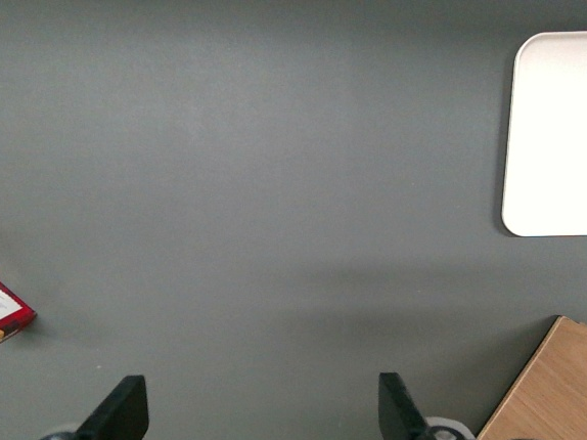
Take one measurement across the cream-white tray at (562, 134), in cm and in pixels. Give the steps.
True size ≈ 26.9 cm
Opposite edges: (557, 32), (557, 235)
Size in pixels = 235 - 32 = 203 px
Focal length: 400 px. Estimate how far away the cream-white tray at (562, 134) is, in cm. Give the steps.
Distance from the camera = focal length * true size / size in pixels = 400 * 26.9 / 203 = 53.0 cm
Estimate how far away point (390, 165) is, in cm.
55.1
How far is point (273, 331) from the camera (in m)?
0.605
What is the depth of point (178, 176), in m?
0.556
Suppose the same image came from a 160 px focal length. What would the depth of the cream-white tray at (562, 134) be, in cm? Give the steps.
Distance from the camera = focal length * true size / size in pixels = 160 * 26.9 / 203 = 21.2 cm
